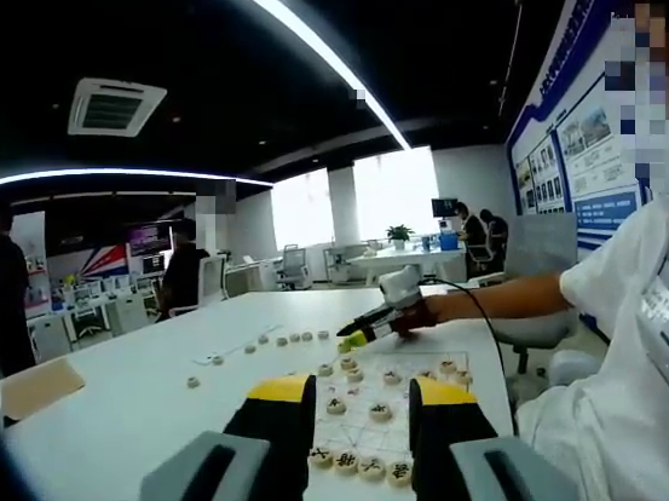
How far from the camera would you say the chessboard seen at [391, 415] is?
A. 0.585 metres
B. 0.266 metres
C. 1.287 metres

B

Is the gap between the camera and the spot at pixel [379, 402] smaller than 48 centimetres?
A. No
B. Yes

B

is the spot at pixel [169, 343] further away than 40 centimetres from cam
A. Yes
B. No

A

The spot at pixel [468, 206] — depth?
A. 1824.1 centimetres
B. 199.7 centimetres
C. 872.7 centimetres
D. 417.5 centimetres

D

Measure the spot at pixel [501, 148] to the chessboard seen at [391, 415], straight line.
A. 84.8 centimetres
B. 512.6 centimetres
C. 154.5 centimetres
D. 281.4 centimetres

B

